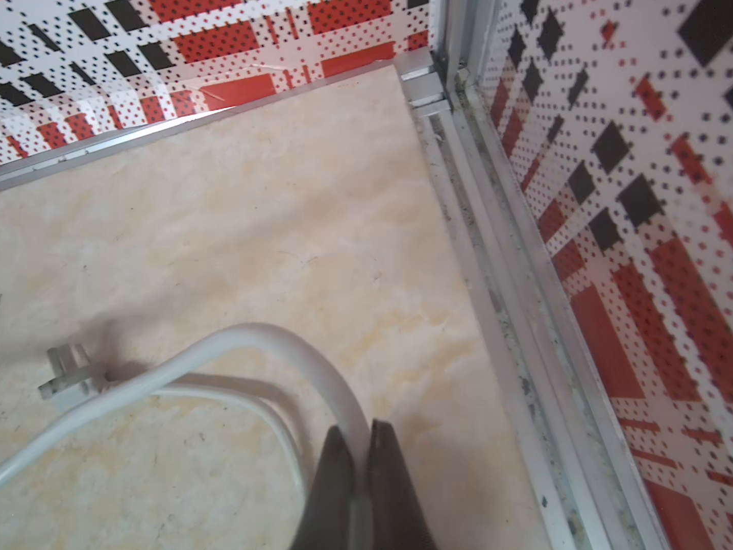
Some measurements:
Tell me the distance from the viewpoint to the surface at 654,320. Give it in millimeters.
186 mm
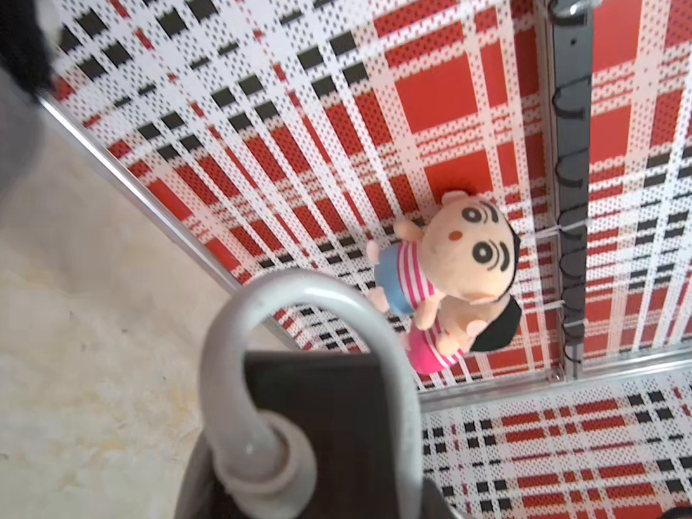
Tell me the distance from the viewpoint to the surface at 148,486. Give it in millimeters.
388 mm
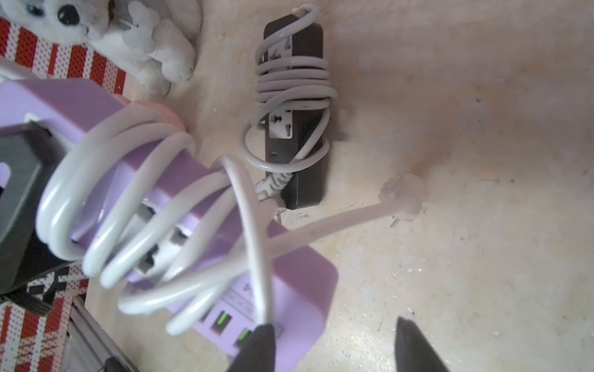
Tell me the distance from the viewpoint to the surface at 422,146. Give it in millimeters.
229 mm
